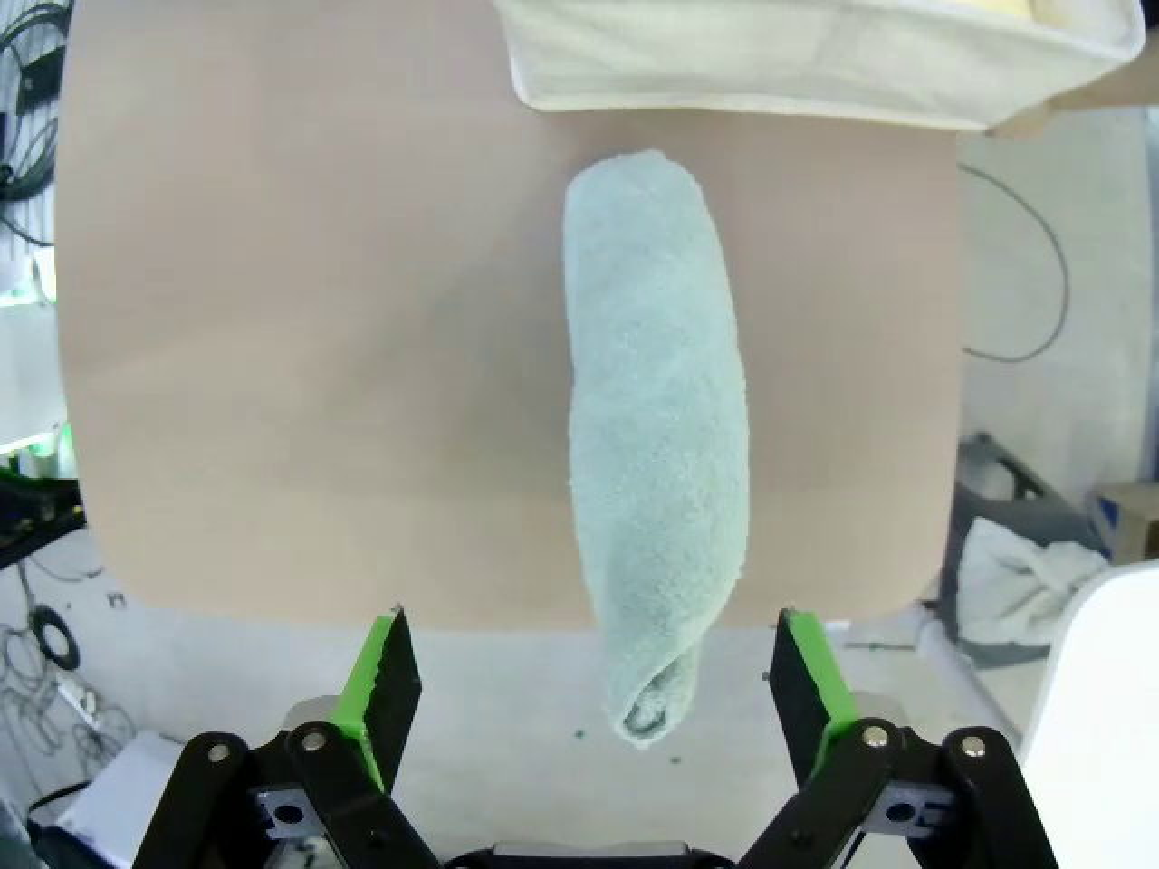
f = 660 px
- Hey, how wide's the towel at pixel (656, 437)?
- 6.7 cm.
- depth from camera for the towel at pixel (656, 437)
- 21.5 cm.
